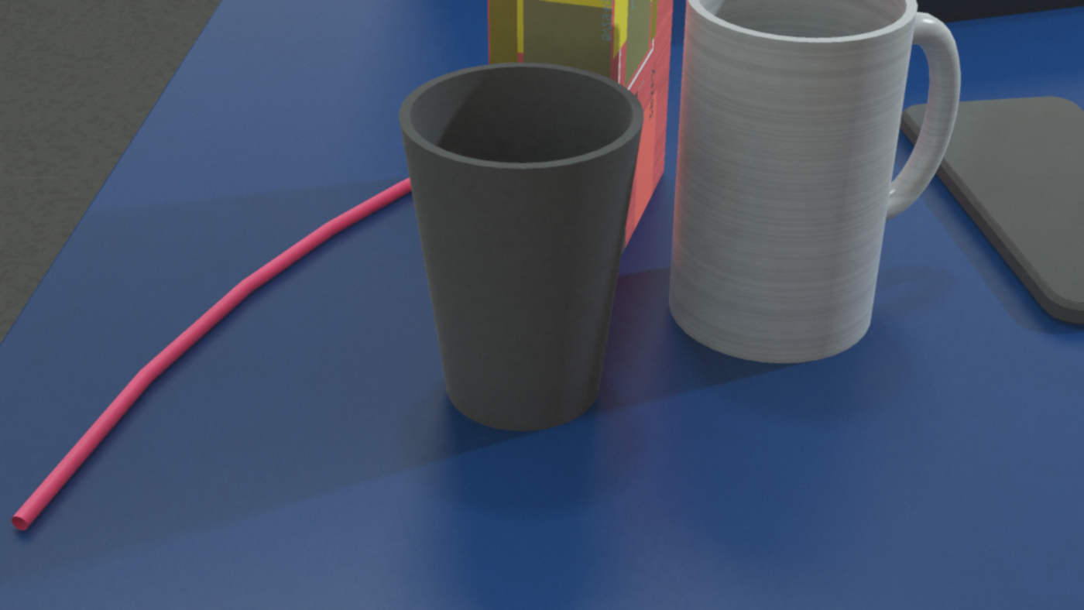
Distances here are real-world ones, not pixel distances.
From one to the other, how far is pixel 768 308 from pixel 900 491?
7.3 cm

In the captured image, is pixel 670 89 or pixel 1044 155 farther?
pixel 670 89

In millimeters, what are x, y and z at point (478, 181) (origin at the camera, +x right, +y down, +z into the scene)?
(-17, -32, 382)

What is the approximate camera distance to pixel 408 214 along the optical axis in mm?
546

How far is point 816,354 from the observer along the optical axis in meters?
0.47

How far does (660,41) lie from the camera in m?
0.53

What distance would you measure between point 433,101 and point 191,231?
5.98 inches

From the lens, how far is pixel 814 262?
446 mm

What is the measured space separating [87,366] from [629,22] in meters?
0.20

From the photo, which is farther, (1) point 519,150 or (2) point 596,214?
(1) point 519,150

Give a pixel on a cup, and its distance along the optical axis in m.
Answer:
[522,231], 0.390 m

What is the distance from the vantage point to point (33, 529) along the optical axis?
0.40 metres

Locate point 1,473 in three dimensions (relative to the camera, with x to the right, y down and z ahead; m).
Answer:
(-0.154, 0.048, 0.419)

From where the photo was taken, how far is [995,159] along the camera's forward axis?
1.858ft

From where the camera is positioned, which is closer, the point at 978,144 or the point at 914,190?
the point at 914,190

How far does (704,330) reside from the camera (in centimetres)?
47.1

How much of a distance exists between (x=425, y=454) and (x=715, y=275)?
10.7 cm

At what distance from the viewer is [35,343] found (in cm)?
47.4
